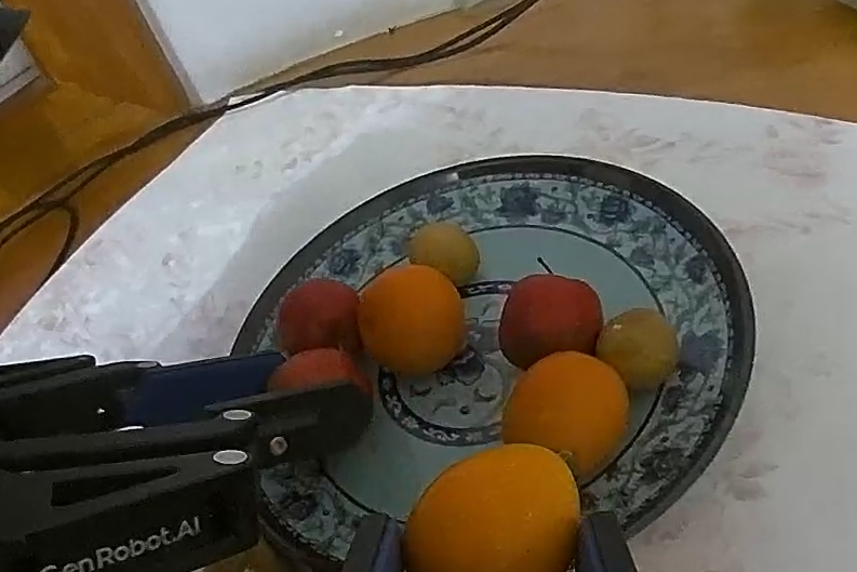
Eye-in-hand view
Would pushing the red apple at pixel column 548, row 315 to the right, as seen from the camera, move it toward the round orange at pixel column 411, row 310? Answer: no
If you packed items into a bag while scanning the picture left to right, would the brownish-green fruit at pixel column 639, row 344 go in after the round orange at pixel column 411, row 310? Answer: yes
